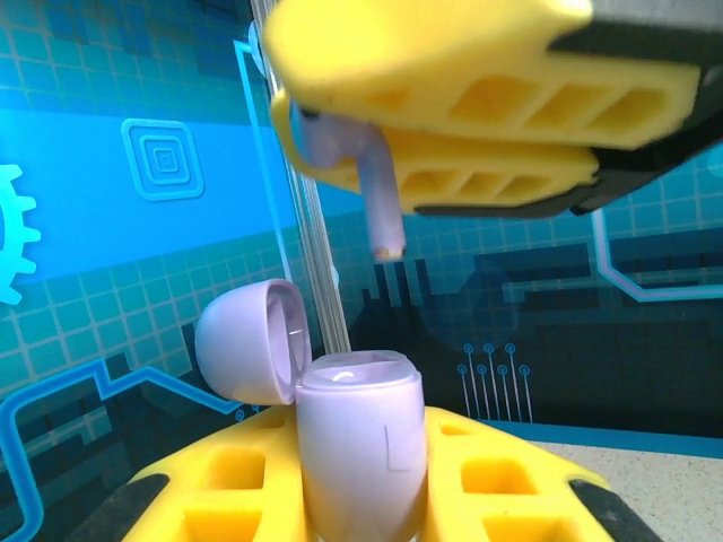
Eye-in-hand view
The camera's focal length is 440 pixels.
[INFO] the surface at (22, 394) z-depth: 462mm
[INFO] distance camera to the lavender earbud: 69mm
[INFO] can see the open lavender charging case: yep
